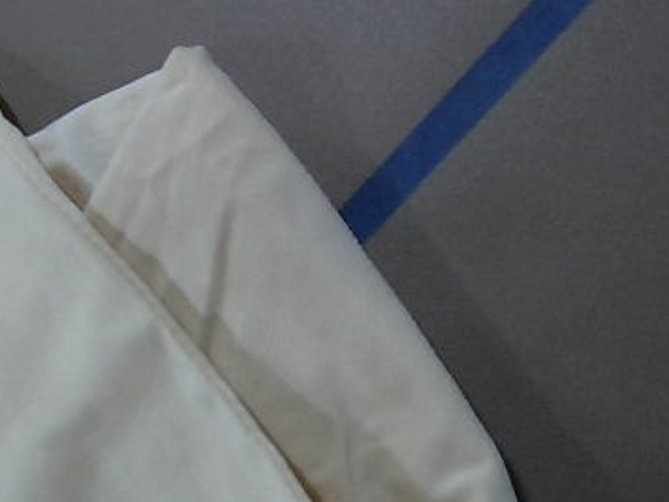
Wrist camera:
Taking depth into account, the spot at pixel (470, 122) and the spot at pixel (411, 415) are 3 inches apart.
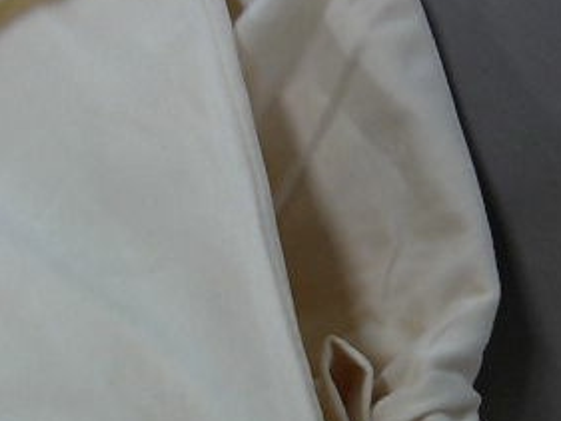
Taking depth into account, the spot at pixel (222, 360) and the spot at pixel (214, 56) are 3 inches apart.
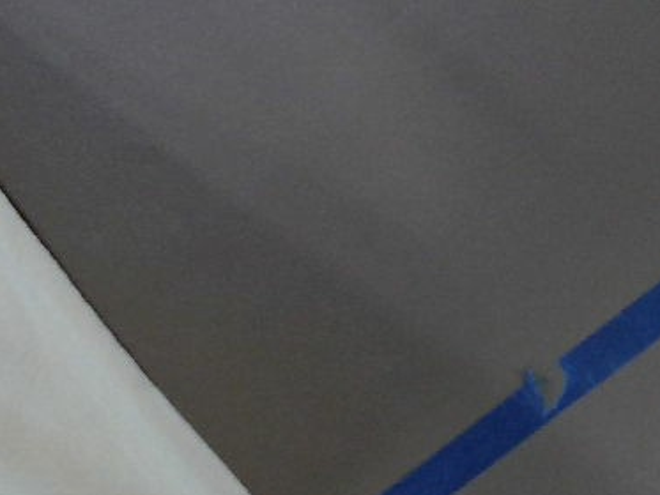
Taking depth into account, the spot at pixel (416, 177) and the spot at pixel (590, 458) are 3 inches apart.
